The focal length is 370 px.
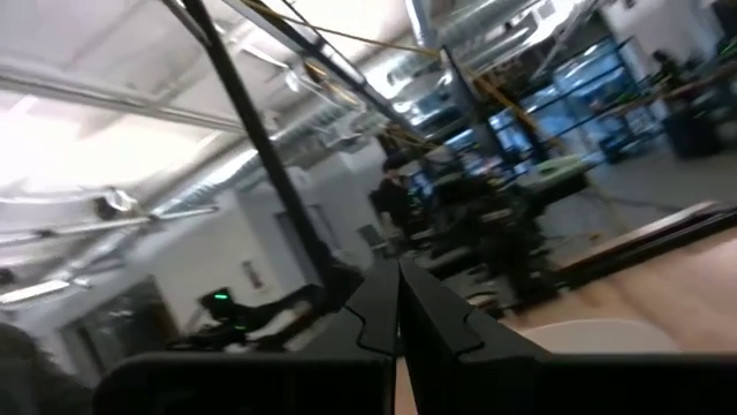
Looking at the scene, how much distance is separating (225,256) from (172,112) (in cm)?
231.5

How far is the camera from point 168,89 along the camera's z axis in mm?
3200

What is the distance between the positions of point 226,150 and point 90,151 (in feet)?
4.93

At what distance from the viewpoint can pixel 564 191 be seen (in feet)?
3.58

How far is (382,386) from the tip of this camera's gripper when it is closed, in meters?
0.07

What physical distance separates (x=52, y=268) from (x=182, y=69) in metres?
3.48

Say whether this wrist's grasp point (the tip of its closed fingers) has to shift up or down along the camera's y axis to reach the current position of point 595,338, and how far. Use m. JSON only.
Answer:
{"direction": "down", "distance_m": 0.083}

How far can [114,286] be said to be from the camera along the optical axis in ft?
16.21

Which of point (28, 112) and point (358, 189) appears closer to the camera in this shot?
point (28, 112)

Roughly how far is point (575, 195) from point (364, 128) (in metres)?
4.36

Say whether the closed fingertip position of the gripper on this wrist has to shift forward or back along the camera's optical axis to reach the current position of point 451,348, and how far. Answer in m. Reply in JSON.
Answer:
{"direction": "back", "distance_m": 0.049}

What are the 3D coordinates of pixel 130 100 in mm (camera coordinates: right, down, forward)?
(-1959, -910, 3075)

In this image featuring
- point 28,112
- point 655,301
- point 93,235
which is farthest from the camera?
point 93,235

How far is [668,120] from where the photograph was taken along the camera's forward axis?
411.1cm

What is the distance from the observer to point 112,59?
107.37 inches

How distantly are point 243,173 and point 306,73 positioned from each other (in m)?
1.94

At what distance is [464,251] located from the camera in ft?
3.93

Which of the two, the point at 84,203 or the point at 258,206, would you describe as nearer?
the point at 84,203

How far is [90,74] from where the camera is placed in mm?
2739

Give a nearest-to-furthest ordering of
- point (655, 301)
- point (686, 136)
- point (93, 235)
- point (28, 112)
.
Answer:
1. point (655, 301)
2. point (28, 112)
3. point (686, 136)
4. point (93, 235)

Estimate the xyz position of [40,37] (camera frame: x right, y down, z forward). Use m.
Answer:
(-2.044, -1.086, 2.324)

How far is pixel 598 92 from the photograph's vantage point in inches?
186.53

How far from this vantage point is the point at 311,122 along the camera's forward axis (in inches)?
194.70

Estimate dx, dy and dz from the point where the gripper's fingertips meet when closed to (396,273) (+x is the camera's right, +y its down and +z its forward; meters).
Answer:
(-0.003, -0.002, -0.015)

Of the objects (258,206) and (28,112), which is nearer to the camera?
(28,112)

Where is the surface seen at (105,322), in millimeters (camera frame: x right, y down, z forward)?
(-3430, 1469, 4856)

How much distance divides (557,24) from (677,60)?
142.1 cm
